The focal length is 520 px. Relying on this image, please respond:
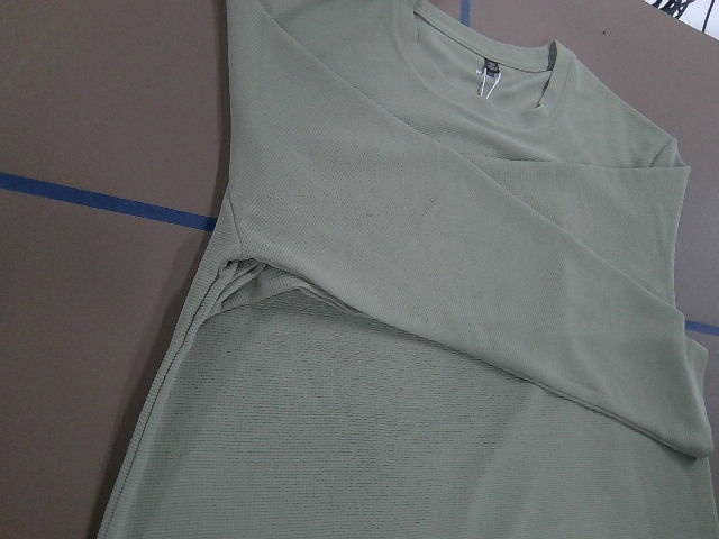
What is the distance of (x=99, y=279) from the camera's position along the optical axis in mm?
319

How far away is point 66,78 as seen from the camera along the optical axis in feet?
1.111

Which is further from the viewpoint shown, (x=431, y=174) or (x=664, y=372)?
(x=664, y=372)

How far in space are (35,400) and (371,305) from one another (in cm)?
21.7

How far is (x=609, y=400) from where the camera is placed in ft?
1.505

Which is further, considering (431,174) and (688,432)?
(688,432)

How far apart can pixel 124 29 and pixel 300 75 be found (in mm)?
127

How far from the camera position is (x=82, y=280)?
31.5 cm

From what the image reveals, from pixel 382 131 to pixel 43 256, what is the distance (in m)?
0.261

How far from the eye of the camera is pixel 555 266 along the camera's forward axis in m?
0.469

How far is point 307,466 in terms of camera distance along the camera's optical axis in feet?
1.127

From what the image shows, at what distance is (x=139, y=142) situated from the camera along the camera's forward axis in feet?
1.144

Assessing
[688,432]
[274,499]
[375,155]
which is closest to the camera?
[274,499]

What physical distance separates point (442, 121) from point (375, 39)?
0.090 meters

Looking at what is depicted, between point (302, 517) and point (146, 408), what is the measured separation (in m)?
0.121

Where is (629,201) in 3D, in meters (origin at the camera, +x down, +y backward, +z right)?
(-0.073, -0.535, 0.276)

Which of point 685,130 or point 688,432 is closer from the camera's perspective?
point 688,432

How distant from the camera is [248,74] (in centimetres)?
39.2

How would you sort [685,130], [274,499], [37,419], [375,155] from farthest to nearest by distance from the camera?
[685,130]
[375,155]
[274,499]
[37,419]

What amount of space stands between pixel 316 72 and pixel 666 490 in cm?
47.3

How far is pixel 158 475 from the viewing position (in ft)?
1.008

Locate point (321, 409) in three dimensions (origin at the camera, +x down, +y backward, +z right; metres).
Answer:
(0.093, -0.356, -0.026)

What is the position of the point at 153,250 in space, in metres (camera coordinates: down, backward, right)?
(-0.014, -0.336, -0.133)
